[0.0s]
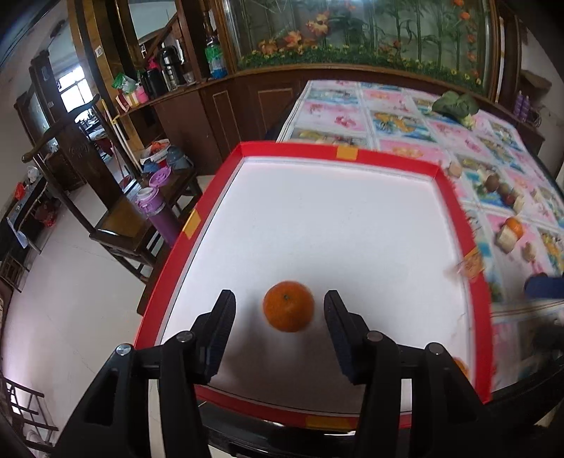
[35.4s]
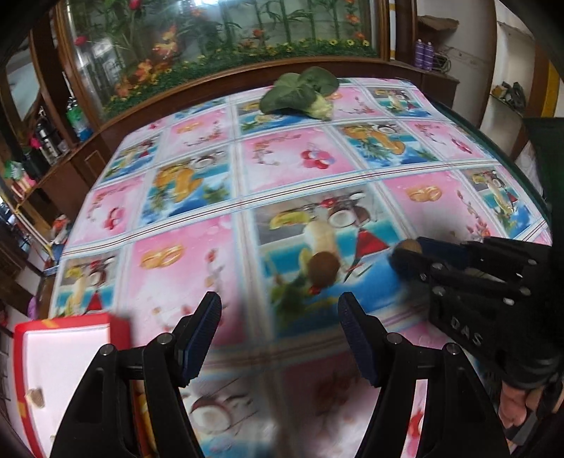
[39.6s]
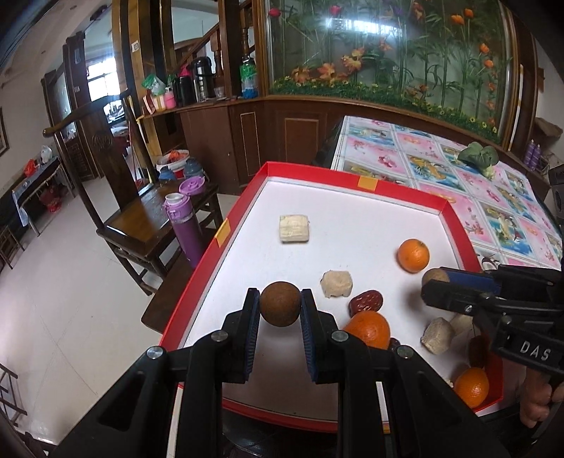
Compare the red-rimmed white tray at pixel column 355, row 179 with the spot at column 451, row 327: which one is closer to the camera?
the spot at column 451, row 327
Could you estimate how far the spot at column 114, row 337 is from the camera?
about 0.818 meters
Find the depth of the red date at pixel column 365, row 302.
about 0.145 meters
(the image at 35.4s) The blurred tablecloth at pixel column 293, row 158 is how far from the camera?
about 0.259 meters
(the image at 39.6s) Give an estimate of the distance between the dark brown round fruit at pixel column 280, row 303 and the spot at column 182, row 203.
about 0.392 meters
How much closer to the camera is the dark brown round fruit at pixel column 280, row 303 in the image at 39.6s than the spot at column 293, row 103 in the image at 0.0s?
0.316 meters
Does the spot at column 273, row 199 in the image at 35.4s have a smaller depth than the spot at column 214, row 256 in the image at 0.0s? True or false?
false
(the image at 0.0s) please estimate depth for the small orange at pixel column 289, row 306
about 0.122 meters
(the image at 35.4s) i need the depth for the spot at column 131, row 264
about 0.194 meters
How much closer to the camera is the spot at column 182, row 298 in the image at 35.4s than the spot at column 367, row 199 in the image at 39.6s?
0.096 meters
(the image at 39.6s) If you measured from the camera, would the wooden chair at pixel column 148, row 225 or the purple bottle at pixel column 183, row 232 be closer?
the purple bottle
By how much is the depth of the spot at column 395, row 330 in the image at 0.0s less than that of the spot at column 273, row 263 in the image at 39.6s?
0.055 meters
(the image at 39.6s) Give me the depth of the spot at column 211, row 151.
about 1.441 meters
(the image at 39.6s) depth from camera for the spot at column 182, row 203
about 0.422 meters
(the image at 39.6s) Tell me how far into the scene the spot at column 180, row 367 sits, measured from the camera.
about 0.064 meters
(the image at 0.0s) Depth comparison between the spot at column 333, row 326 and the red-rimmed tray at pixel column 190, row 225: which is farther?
the red-rimmed tray at pixel column 190, row 225
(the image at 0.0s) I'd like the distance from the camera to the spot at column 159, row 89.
about 1.100 meters
